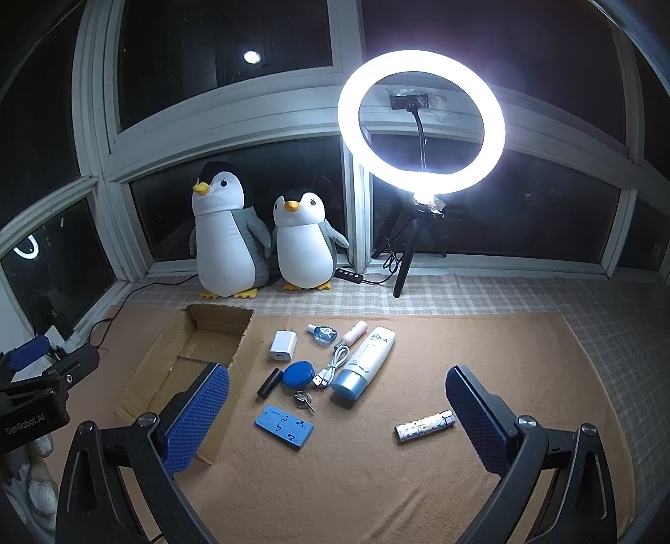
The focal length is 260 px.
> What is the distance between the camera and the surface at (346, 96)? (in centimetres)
It's about 30.0 cm away.
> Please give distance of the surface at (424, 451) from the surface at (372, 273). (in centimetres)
About 41.4 cm, straight-line.
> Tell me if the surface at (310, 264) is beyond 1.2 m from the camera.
Nope.
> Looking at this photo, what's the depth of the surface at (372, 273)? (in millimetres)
It's roughly 602 mm from the lens.
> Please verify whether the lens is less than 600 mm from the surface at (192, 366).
Yep.
